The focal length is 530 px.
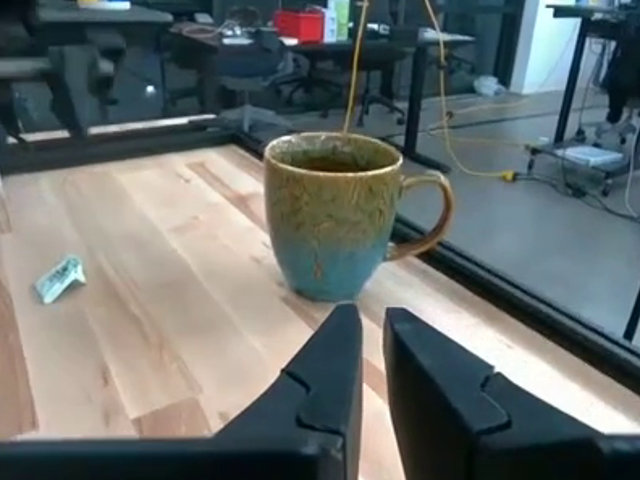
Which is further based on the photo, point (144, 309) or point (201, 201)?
point (201, 201)

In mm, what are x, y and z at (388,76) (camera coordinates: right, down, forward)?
(512, -1215, 3885)

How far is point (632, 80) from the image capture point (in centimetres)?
315.3

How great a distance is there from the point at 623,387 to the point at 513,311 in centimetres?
9.3

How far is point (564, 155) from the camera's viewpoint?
10.646ft

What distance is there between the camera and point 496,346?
14.57 inches

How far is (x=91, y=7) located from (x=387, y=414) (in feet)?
3.763

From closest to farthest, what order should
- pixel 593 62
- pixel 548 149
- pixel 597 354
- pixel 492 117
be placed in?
pixel 597 354, pixel 548 149, pixel 593 62, pixel 492 117

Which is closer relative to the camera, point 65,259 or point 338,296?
point 338,296

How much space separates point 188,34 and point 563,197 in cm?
225.8

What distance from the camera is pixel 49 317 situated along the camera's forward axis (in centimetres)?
38.3

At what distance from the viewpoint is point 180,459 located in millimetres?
35

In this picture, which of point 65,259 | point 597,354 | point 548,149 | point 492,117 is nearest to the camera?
point 597,354

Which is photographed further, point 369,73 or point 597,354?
point 369,73

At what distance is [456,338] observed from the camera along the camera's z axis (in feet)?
1.242

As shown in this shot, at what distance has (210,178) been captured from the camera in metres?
0.654

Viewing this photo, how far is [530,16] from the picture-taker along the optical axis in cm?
458.4

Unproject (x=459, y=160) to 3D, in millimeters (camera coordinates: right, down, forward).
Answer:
(933, -529, 3480)

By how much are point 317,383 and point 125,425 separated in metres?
0.263

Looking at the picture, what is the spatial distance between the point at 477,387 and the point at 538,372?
0.311m

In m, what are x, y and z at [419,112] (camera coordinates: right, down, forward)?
(0.674, -0.866, 3.538)

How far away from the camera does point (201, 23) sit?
2.872m

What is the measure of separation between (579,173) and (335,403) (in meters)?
3.615
